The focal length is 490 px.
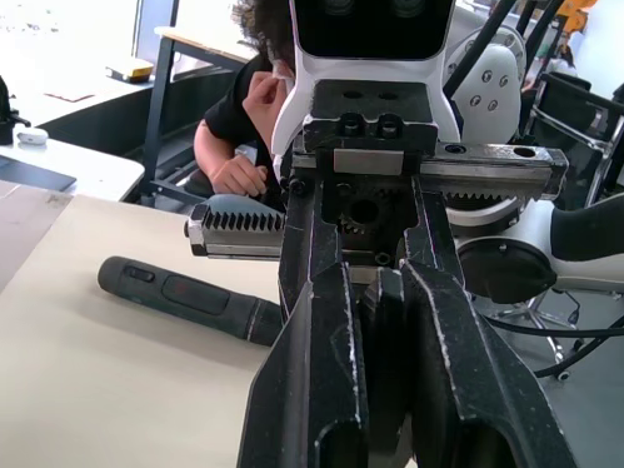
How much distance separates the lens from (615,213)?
0.29 m

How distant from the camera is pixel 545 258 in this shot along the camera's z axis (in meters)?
0.30

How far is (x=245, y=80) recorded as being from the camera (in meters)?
0.92

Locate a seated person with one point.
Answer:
[243, 110]

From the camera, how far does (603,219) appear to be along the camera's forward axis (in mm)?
299

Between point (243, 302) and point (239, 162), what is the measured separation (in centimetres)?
47.2

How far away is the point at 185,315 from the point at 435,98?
0.34 m

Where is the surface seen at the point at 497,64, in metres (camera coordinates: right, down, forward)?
(0.079, -0.073, 0.209)

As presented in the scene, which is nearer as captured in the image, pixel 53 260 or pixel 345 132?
pixel 345 132

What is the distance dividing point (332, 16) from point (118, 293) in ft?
1.24

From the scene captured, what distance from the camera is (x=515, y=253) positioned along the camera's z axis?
0.30m

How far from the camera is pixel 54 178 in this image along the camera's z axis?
3.110 feet

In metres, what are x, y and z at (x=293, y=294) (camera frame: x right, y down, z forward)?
(-0.004, 0.013, 0.110)

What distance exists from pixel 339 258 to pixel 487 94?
15.6 cm

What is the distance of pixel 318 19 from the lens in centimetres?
13.1

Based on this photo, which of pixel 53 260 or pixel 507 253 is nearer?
pixel 507 253

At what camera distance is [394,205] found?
0.14 meters

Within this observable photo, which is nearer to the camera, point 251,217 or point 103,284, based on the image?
point 251,217
